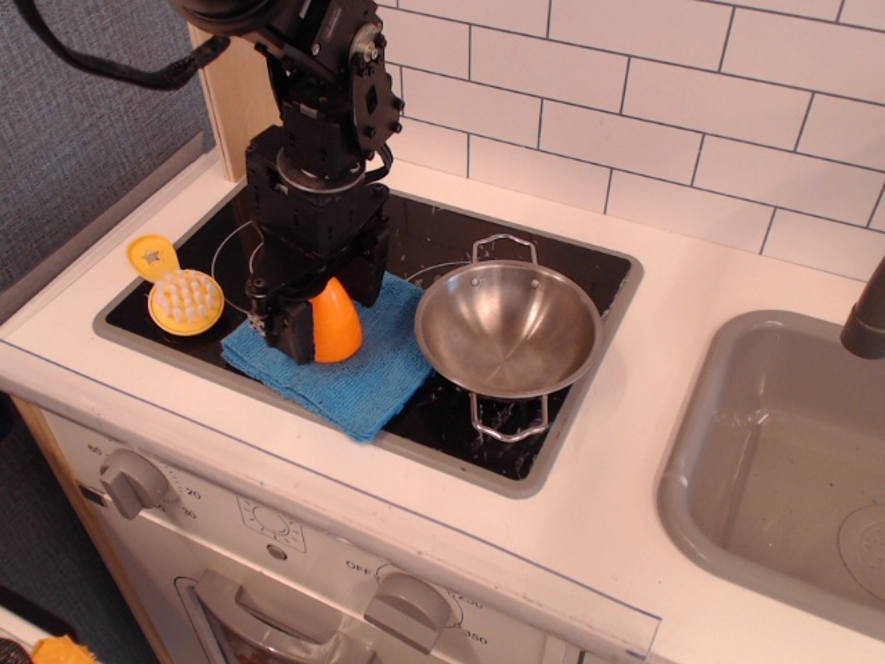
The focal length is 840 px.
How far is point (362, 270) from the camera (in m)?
0.460
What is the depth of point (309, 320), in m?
0.416
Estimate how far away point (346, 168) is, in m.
0.376
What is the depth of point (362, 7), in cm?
32.2
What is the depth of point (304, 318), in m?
0.411
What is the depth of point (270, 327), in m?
0.406
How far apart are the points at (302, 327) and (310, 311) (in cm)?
0.9
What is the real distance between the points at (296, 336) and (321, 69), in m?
0.143
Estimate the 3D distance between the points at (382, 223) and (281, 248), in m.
0.064
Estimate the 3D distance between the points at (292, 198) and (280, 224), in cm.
2.2
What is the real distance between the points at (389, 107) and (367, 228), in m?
0.087
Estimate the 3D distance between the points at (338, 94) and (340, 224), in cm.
6.7
